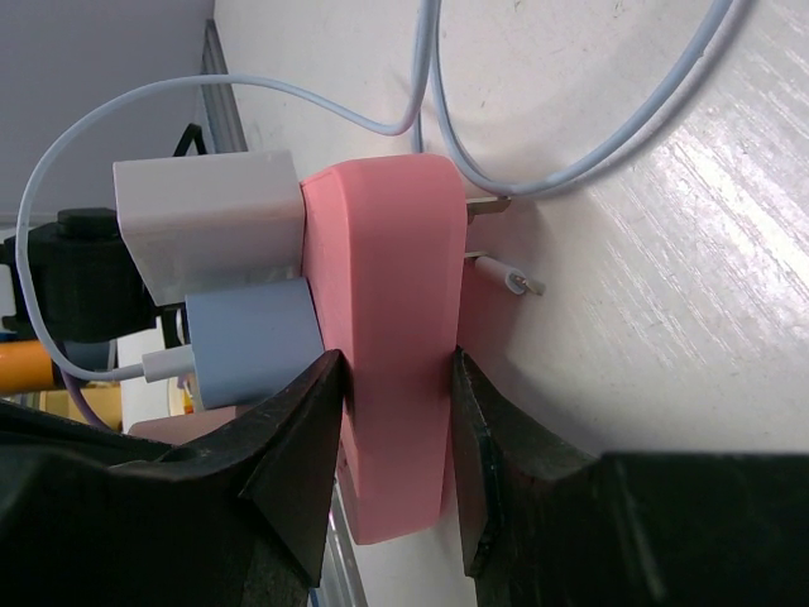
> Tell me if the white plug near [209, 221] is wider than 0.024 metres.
yes
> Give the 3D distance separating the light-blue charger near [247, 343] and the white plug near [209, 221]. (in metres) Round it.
0.04
